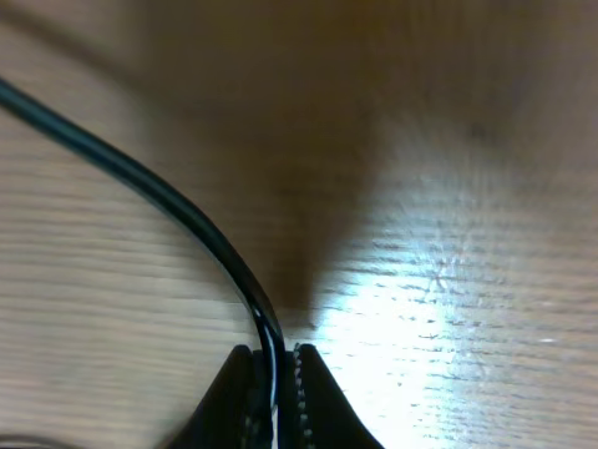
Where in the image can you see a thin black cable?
(141,187)

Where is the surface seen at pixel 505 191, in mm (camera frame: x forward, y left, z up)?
(78, -38, 6)

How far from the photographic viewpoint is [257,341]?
0.322ft

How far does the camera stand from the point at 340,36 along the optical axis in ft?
0.22

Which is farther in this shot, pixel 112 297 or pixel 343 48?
pixel 112 297

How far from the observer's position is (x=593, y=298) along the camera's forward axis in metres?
0.09

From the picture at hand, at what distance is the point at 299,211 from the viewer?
8.3 cm

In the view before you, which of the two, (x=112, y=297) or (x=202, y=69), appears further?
(x=112, y=297)

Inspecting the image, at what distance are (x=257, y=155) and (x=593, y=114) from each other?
58 millimetres

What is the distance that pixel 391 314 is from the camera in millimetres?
93

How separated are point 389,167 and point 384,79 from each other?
1.6 cm

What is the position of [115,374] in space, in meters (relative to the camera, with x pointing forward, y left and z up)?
(0.111, 0.052, -0.042)

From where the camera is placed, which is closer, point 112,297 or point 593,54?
point 593,54

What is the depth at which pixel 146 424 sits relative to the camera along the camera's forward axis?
120 mm

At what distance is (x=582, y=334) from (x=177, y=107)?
9.8 cm

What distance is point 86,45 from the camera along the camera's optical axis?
0.232 feet

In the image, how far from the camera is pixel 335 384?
7.4cm

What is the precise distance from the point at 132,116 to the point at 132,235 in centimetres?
2.7
